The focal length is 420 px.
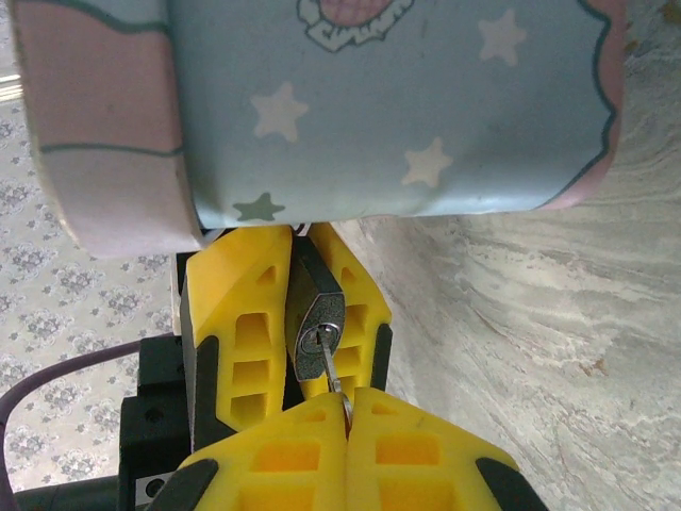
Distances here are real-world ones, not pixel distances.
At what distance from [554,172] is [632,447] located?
0.293ft

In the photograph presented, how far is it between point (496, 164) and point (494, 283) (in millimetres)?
103

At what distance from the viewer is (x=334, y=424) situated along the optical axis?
75mm

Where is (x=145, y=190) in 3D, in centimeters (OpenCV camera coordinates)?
(-3.0, -1.0, 6.3)

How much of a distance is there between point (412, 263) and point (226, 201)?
0.670ft

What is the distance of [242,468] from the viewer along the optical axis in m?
0.062

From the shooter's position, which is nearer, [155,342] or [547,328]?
[547,328]

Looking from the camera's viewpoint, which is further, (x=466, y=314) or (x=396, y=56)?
(x=466, y=314)

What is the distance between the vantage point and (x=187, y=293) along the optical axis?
0.125 meters

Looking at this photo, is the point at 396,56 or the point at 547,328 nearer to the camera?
the point at 396,56

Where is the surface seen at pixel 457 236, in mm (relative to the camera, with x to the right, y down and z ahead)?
(51, -8, 183)

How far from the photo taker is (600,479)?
5.16 inches

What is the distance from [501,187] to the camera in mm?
71

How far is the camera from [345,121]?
6.3 cm

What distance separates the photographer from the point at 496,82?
64 millimetres

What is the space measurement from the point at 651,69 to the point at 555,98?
0.027 meters

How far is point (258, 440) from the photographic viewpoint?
7.0cm
